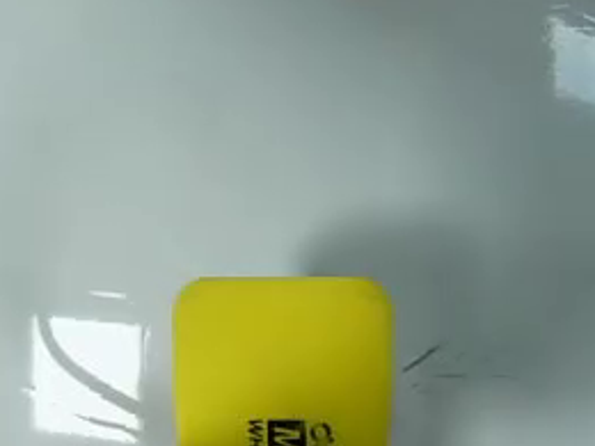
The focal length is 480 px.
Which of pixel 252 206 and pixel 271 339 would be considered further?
pixel 252 206

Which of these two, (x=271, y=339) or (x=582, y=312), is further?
(x=582, y=312)

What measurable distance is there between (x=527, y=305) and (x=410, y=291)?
5.0cm

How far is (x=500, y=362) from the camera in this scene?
0.17 m

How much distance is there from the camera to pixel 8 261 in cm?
18.0

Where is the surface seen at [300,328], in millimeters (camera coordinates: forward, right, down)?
(96, 1, 21)

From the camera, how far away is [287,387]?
0.09 meters

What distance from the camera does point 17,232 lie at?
0.18m

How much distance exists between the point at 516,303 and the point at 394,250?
2.14 inches

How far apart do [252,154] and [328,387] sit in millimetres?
110

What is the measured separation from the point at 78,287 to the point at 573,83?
23.0 centimetres

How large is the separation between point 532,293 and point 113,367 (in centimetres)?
17.0

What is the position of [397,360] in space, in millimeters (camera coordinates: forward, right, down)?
(175, 38, 51)

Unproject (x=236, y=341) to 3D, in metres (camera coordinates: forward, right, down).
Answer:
(0.095, -0.012, 0.024)

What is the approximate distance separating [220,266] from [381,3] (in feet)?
0.42

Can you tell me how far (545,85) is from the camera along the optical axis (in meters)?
0.19

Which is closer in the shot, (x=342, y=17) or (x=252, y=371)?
(x=252, y=371)

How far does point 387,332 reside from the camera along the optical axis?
97 millimetres

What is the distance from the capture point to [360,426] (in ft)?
0.30

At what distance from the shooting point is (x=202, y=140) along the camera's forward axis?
0.606ft

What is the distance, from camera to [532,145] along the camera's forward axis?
18.4 cm
